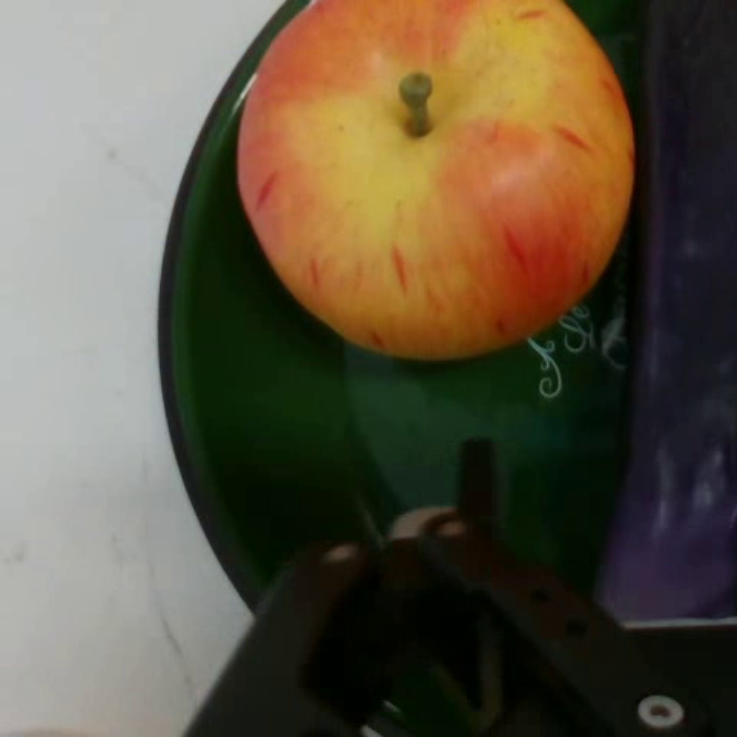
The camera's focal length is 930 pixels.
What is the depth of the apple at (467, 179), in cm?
19.1
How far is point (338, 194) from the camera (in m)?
0.176
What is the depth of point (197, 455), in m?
0.212
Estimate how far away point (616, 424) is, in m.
0.229
